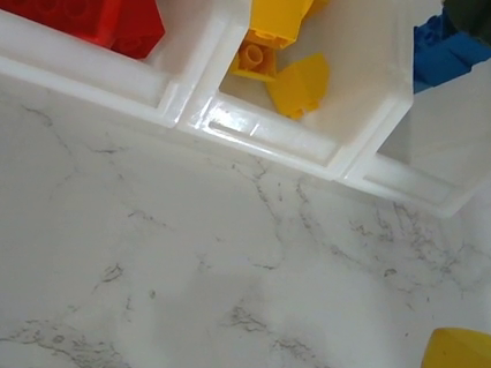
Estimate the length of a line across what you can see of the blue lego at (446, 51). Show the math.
Actual size ~ 5.0 cm
Opposite edges: (427, 20), (461, 75)
Size in the image = sqrt((461 - 427)**2 + (75 - 20)**2) = 65 px
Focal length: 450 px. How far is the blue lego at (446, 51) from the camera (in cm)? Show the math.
Distance = focal length * actual size / size in the image = 450 * 5.0 / 65 = 34.6 cm
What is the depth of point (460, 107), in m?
0.358
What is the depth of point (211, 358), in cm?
27.2
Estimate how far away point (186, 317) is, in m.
0.269
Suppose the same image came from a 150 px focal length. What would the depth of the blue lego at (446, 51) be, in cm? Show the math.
Distance = focal length * actual size / size in the image = 150 * 5.0 / 65 = 11.5 cm
